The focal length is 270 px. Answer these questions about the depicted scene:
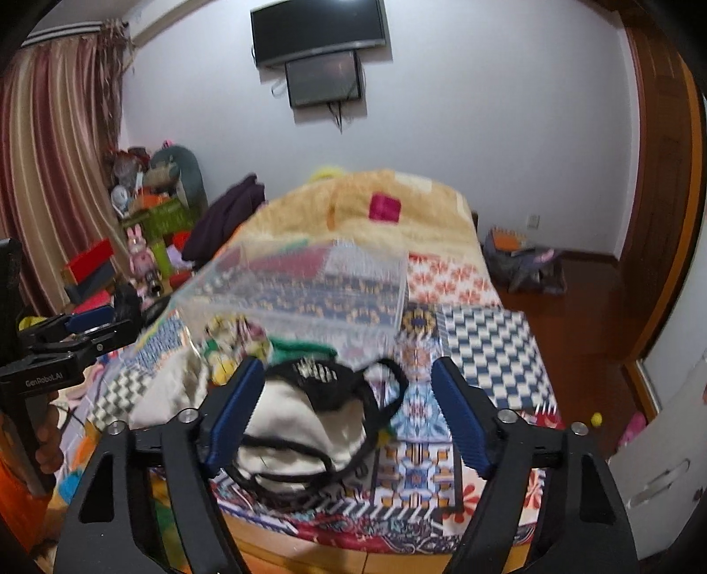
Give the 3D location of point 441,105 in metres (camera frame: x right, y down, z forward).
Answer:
(0.506, -0.992, 1.129)

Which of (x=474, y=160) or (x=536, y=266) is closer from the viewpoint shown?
(x=536, y=266)

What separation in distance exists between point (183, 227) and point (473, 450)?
190.5 cm

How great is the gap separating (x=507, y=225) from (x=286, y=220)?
1.363 m

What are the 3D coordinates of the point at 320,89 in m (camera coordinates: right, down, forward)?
(-0.131, -1.058, 1.128)

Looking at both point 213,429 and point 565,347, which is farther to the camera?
point 565,347

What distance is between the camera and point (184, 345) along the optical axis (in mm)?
318

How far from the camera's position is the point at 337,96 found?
1143 millimetres

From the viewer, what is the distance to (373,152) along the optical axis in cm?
136.8

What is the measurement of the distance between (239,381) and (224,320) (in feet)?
0.618

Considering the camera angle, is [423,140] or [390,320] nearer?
[390,320]

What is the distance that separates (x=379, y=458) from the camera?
19.4 cm

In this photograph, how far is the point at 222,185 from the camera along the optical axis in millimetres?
1617

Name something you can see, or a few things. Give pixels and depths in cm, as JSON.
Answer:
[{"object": "bag", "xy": [522, 265], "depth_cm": 114.0}]

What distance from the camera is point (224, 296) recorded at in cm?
36.5

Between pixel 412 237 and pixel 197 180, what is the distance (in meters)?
1.567

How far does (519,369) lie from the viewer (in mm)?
253

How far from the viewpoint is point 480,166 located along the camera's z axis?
50.35 inches
